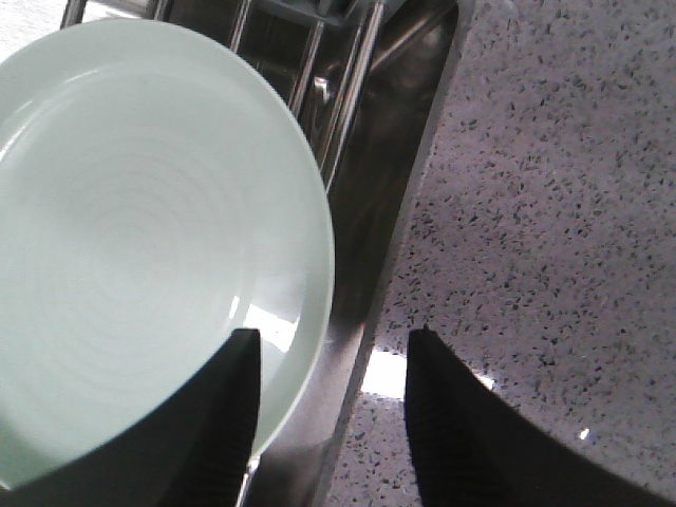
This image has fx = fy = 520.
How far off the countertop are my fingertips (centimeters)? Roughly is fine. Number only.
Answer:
7
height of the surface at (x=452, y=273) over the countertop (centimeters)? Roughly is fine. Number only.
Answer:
0
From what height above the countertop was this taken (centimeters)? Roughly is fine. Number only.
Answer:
19
